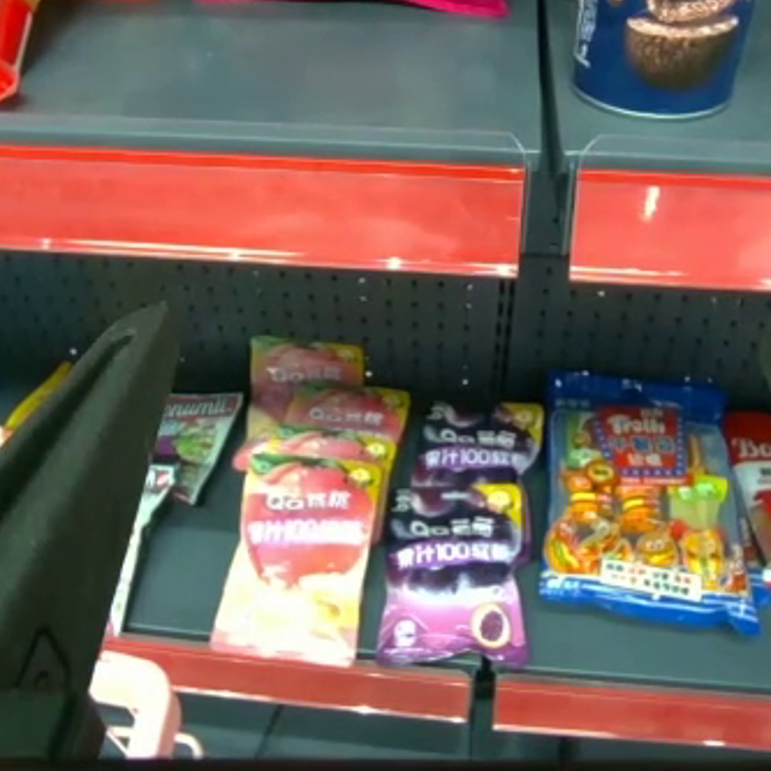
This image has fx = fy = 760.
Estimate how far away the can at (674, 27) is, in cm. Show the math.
True span ≈ 6.3 cm
Edge pixels: (577, 27), (746, 27)
Span in pixels = 746 − 577 = 169 px
Distance from the camera = focal length × true span / span in pixels = 760 × 6.3 / 169 = 28.3 cm
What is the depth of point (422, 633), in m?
0.57
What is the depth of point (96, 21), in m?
0.39
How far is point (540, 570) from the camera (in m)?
0.61
